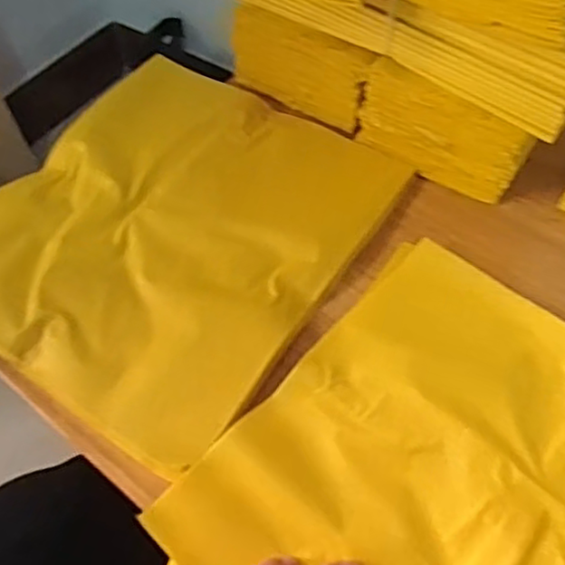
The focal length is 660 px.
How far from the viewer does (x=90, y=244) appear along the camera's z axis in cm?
53.5

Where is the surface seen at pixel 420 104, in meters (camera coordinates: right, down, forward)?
(0.114, -0.147, 0.525)

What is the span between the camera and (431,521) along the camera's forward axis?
416mm

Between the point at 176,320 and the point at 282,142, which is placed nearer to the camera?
the point at 176,320

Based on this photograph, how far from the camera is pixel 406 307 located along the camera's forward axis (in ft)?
1.574

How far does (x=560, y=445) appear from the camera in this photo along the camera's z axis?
42.5 centimetres

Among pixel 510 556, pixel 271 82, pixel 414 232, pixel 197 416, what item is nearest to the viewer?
pixel 510 556

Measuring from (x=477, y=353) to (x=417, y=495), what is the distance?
0.104m

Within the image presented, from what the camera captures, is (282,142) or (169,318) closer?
(169,318)

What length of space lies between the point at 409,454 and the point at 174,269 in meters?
0.223

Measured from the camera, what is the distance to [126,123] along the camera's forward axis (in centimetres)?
60.8

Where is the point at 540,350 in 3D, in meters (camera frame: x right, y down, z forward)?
(0.181, 0.047, 0.459)

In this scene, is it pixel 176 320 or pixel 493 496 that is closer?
pixel 493 496

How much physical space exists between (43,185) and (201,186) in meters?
0.136

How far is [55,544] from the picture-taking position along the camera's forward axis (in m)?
0.440

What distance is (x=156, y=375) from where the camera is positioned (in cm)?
47.5

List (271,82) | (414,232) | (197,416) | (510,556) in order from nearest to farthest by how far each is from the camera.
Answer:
1. (510,556)
2. (197,416)
3. (414,232)
4. (271,82)

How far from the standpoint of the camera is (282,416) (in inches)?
17.71

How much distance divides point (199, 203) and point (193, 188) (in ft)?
0.062

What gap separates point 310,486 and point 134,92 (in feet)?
1.317

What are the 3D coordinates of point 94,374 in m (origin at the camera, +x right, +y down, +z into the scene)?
(-0.129, 0.062, 0.475)

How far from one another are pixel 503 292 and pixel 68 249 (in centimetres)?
33.8

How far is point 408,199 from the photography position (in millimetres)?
562
